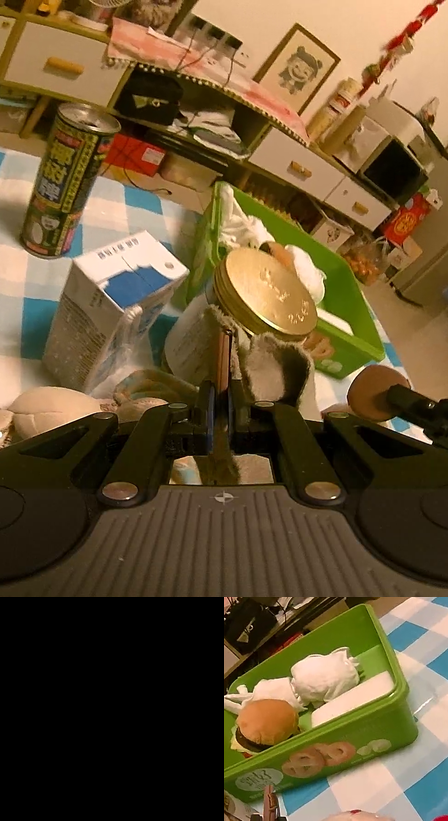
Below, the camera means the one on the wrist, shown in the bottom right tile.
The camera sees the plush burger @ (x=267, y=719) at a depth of 30.3 cm.
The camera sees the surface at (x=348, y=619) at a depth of 38.3 cm.
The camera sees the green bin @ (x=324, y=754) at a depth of 26.6 cm.
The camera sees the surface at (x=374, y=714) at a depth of 22.7 cm.
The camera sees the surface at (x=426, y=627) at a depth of 37.4 cm.
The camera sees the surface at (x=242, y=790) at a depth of 30.2 cm.
